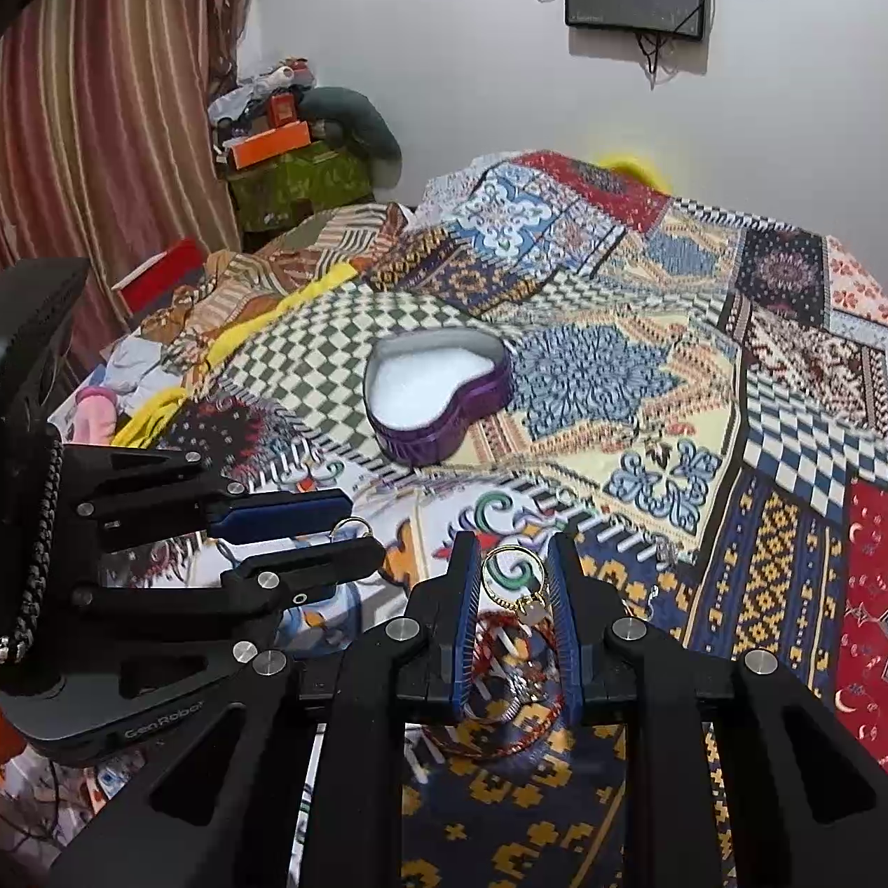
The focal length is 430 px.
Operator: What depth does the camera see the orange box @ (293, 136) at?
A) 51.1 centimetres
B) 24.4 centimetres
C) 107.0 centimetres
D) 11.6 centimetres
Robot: C
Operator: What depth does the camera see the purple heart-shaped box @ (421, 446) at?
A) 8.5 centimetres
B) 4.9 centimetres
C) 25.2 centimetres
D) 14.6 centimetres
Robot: C
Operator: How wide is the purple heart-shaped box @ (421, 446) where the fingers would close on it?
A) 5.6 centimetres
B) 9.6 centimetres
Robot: B
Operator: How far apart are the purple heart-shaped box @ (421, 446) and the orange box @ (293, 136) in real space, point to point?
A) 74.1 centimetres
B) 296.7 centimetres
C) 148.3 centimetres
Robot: C
